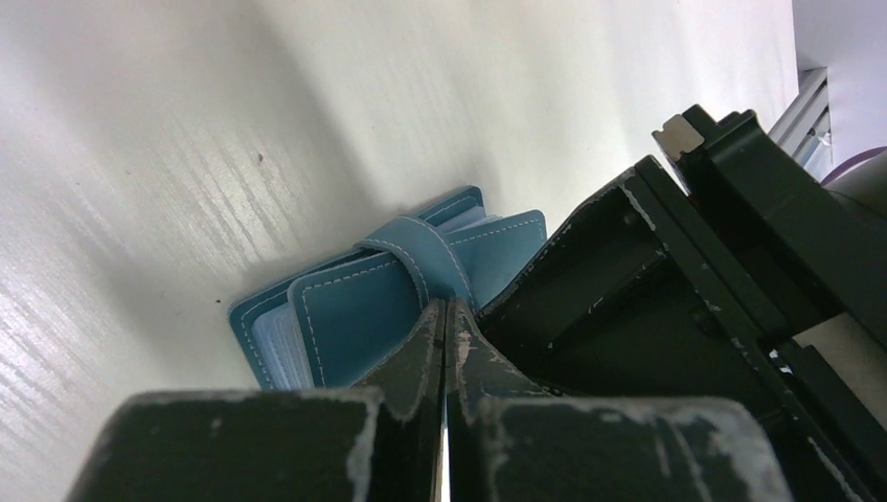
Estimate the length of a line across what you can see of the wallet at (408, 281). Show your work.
True size ≈ 10.9 cm
Opposite edges: (251, 366), (539, 212)
Size in pixels = √((539 - 251)² + (366 - 212)²) = 327 px
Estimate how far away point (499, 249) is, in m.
0.160
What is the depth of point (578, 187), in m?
0.209
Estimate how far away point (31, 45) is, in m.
0.094
